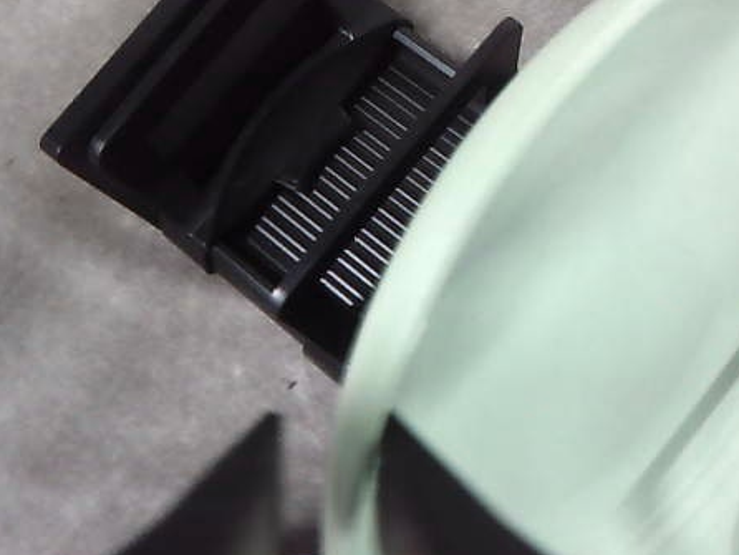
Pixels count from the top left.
estimated 3D distance, pixel (575,502) to pixel (325,375) = 0.097 meters
distance from camera to pixel (681,459) = 0.224 meters
pixel (575,502) range from camera = 0.200 meters
distance camera to pixel (328,206) = 0.268 meters
z offset pixel (2,514) from pixel (400,506) = 0.172 meters
pixel (325,375)/pixel (537,395) farther from lens = pixel (325,375)
3D distance between pixel (681,459) and pixel (2,514) = 0.230 meters
pixel (400,506) to pixel (328,206) straight line = 0.181 meters
